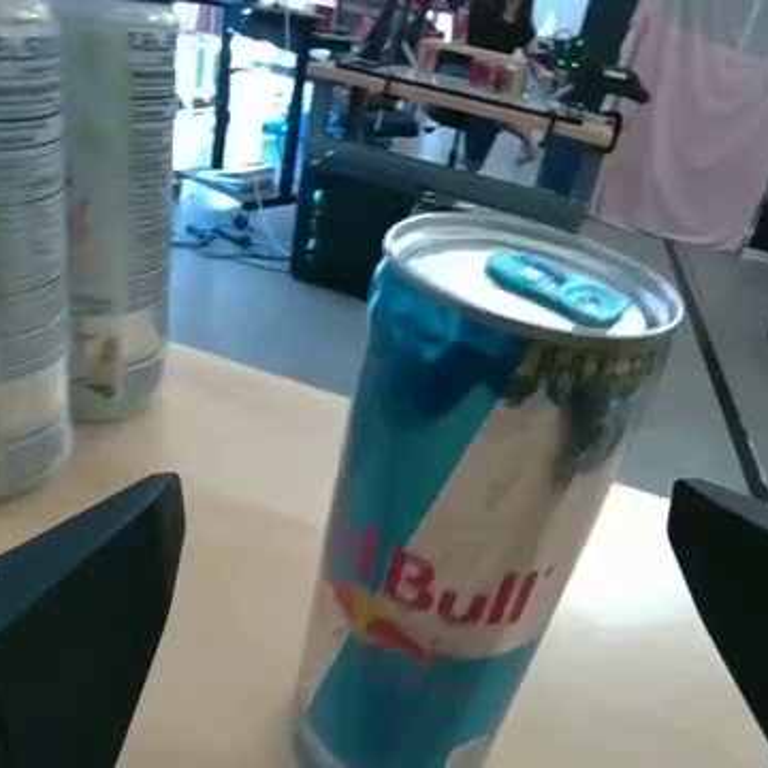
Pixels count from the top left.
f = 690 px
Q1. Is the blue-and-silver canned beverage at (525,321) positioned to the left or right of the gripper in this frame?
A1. right

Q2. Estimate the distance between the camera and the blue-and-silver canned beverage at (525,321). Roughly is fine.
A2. 4 in

